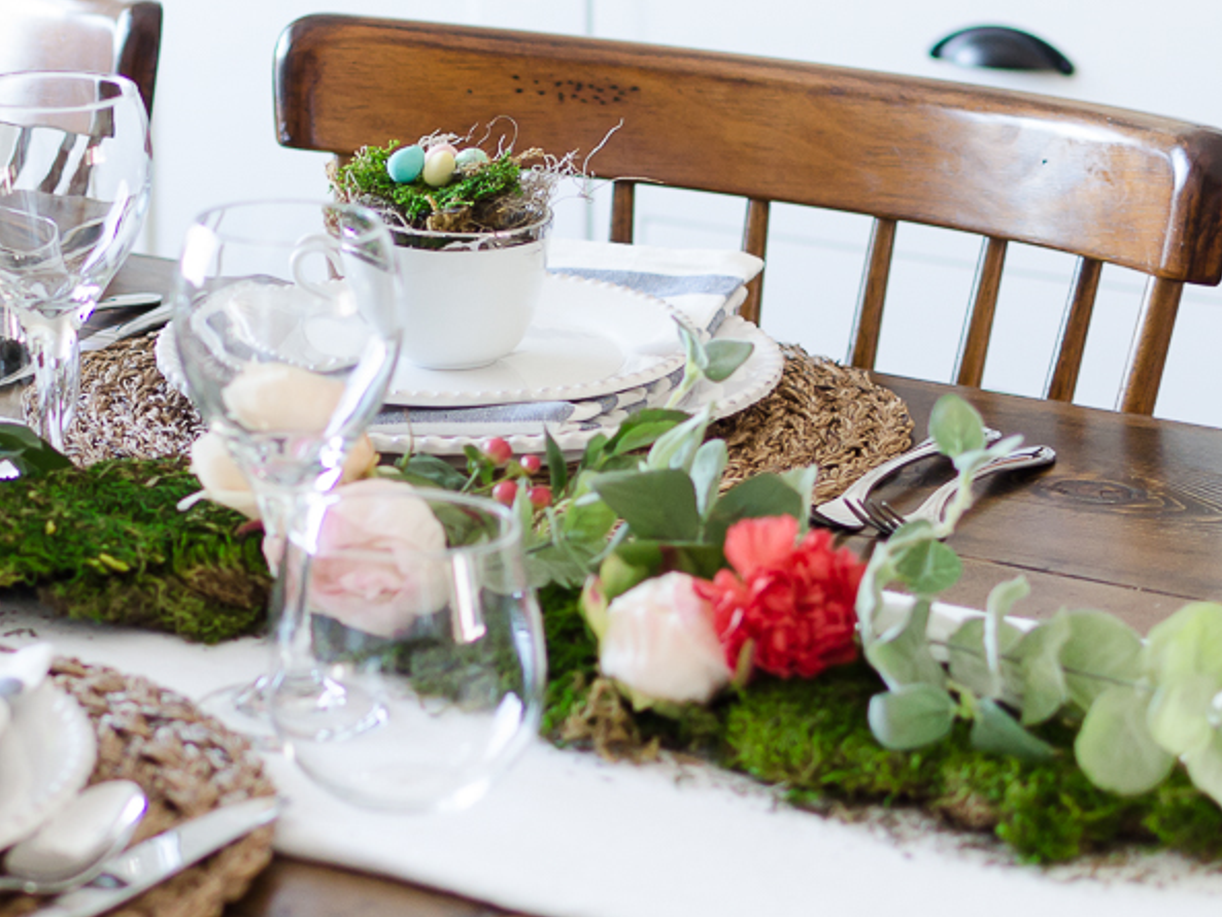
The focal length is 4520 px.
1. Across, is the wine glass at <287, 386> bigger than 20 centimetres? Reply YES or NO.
NO
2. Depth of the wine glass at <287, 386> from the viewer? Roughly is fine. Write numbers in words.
One hundred fifty-six centimetres
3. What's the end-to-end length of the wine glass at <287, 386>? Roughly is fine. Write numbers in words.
Twenty centimetres
